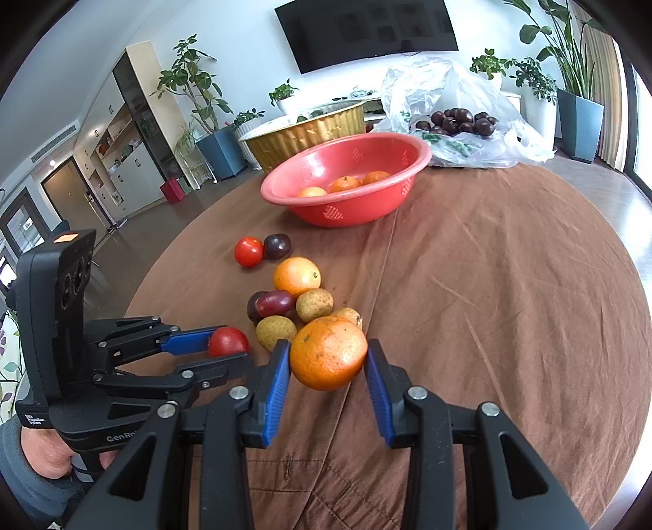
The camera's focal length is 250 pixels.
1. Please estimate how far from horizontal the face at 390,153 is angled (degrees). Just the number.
70
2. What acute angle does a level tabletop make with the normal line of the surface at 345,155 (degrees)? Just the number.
22
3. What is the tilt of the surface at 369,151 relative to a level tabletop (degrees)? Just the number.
69
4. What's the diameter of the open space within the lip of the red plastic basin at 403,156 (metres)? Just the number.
0.183
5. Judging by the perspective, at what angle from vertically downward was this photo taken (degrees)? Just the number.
50
